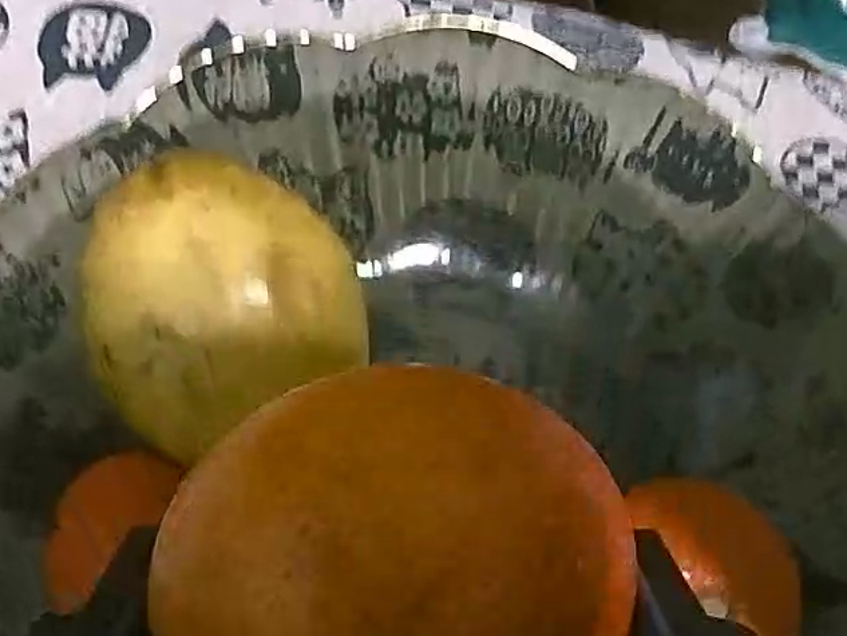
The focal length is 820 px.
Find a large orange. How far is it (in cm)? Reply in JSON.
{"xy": [386, 583], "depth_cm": 7.9}
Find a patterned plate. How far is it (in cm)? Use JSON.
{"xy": [660, 172], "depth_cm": 24.8}
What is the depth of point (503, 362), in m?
0.226
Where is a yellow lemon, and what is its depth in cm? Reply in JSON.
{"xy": [221, 292], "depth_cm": 16.1}
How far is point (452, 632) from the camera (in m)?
0.079
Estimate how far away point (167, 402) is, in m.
0.162
